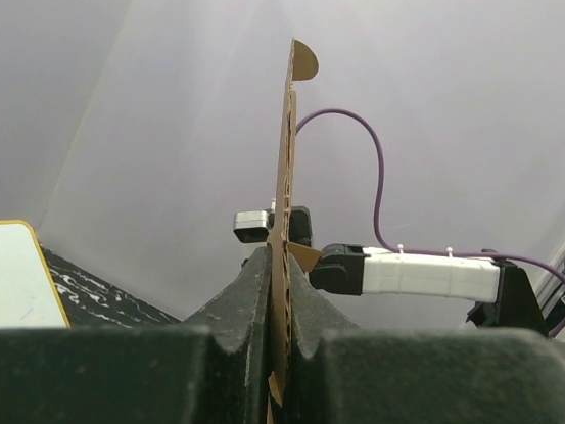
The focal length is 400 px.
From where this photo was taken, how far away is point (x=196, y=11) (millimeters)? Around 802 millimetres
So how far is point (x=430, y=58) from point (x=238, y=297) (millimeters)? Around 797 millimetres
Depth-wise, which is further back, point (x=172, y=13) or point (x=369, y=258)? Point (x=172, y=13)
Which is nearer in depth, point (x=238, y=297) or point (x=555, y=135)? Point (x=238, y=297)
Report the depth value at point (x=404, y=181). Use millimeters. Around 816 millimetres
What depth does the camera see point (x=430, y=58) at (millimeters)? Around 766 millimetres
